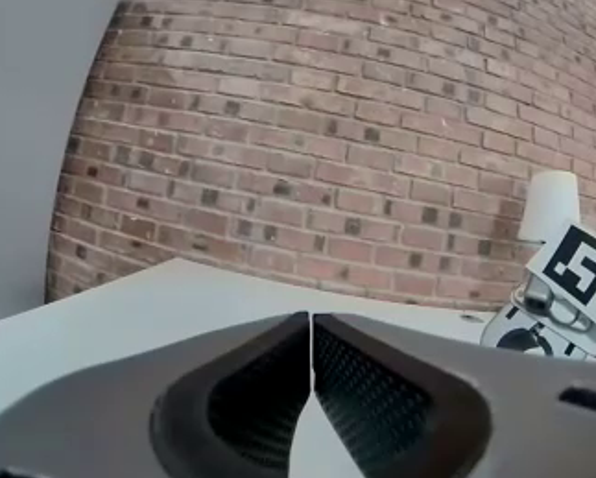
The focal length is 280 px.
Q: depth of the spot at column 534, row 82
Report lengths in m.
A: 0.608
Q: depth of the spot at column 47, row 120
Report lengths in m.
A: 0.488
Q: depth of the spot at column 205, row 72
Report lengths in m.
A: 0.619
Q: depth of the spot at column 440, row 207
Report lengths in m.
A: 0.660
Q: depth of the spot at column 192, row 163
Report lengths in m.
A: 0.650
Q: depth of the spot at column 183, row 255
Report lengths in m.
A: 0.678
